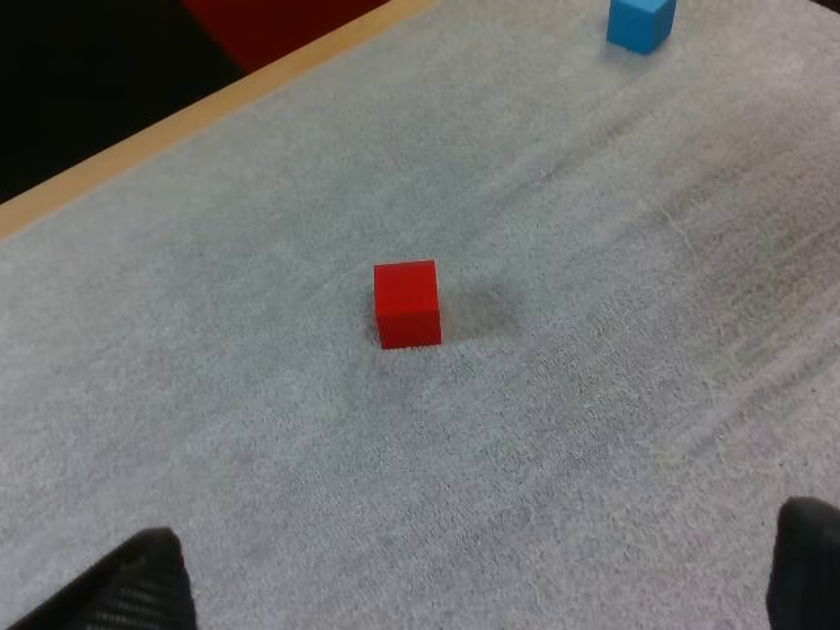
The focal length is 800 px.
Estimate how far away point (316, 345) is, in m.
0.502
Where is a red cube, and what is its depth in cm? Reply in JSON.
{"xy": [408, 303], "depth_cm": 46.5}
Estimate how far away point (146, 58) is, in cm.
84.3
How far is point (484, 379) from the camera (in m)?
0.477
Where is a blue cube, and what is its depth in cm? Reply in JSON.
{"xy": [641, 22], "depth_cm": 61.8}
